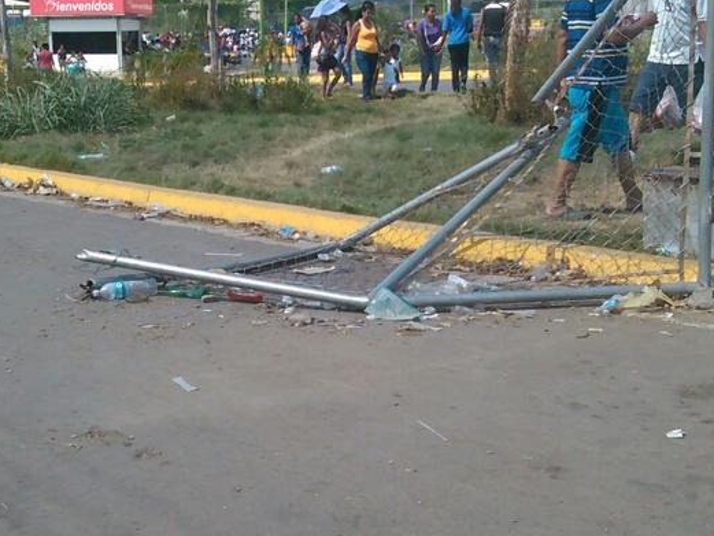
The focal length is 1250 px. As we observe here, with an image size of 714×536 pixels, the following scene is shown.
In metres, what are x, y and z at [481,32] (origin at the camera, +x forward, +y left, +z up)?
(20.39, -2.02, 3.82)

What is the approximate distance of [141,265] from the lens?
7597 millimetres

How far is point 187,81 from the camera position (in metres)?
16.7

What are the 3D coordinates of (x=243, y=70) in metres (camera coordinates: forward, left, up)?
(20.00, 1.83, 3.16)

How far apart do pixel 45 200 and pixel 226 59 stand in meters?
9.99

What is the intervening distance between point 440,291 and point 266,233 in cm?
272

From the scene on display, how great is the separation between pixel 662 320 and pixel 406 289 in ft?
4.78

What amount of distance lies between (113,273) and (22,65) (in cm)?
1140

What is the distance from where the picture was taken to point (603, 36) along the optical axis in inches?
287

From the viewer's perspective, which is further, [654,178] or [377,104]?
[377,104]

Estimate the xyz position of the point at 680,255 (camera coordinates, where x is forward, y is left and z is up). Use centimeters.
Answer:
(712, -183, 7)

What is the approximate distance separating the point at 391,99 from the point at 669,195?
10.4m

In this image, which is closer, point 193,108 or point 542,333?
point 542,333

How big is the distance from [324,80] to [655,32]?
35.6 feet

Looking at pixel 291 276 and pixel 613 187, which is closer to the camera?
pixel 291 276

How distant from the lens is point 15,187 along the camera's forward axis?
1251 cm

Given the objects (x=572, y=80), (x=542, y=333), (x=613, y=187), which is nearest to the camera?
(x=542, y=333)

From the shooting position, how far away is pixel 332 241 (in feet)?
28.4

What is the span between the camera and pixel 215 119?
15718 mm

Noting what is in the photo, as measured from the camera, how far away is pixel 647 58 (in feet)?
29.3

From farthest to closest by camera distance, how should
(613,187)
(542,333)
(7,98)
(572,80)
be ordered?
(7,98) → (613,187) → (572,80) → (542,333)

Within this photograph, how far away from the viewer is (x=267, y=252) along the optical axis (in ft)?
29.3

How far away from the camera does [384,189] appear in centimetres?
1062
